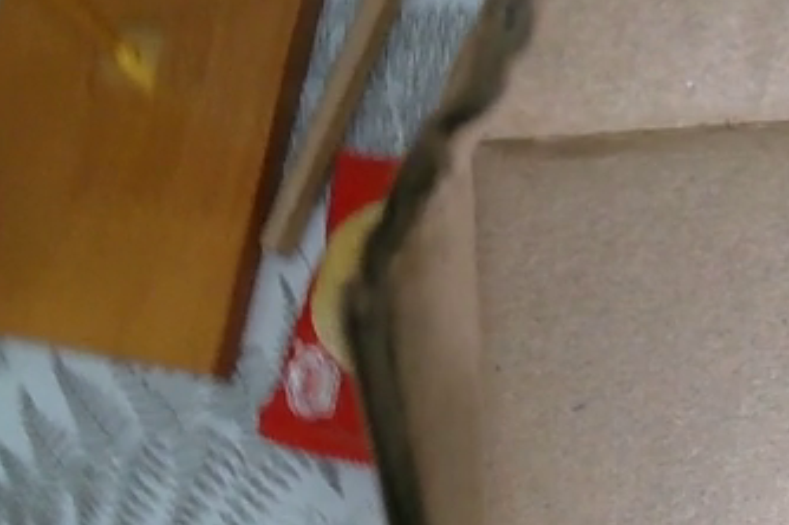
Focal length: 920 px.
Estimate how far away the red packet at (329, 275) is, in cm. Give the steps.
Physical span: about 10.2 cm
Endpoints: (312, 453), (341, 154)
Span in the image = sqrt((341 - 312)^2 + (453 - 154)^2) = 300 px
Depth = focal length * physical span / span in the image = 920 * 10.2 / 300 = 31.3 cm
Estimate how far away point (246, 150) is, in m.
0.311
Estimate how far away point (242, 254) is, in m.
0.307
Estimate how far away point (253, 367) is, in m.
0.317
